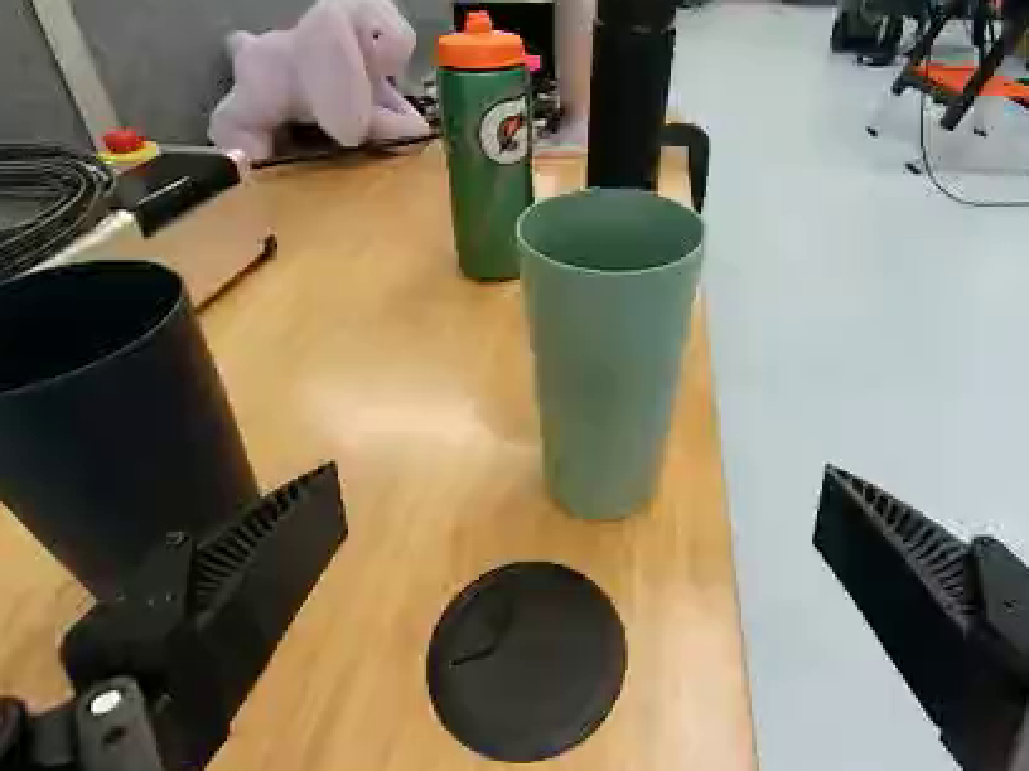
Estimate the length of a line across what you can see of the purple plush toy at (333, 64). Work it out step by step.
Physical span ≈ 22.5 cm
Edge pixels: (234, 80), (411, 52)
Span in the image = √((411 − 234)² + (80 − 52)²) = 179 px
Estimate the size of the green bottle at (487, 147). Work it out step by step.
Physical span ≈ 21.8 cm
Edge pixels: (478, 11), (496, 277)
Span in the image = √((496 − 478)² + (277 − 11)²) = 267 px
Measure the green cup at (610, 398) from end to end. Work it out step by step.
Physical span ≈ 17.9 cm
Edge pixels: (610, 190), (610, 517)
Span in the image = 517 − 190 = 327 px
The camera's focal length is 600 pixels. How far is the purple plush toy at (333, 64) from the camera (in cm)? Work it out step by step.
Depth = focal length × physical span ÷ span in the image = 600 × 22.5 ÷ 179 = 75.4 cm
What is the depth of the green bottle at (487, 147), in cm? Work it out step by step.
Depth = focal length × physical span ÷ span in the image = 600 × 21.8 ÷ 267 = 49.0 cm
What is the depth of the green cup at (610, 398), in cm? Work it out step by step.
Depth = focal length × physical span ÷ span in the image = 600 × 17.9 ÷ 327 = 32.8 cm
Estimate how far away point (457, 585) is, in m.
0.31
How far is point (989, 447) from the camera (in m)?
1.34
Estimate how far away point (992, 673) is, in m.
0.11
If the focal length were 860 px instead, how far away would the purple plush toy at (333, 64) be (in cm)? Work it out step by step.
Depth = focal length × physical span ÷ span in the image = 860 × 22.5 ÷ 179 = 108.1 cm
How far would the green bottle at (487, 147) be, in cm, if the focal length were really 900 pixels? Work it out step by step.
Depth = focal length × physical span ÷ span in the image = 900 × 21.8 ÷ 267 = 73.5 cm
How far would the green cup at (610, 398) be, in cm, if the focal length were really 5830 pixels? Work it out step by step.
Depth = focal length × physical span ÷ span in the image = 5830 × 17.9 ÷ 327 = 319.1 cm
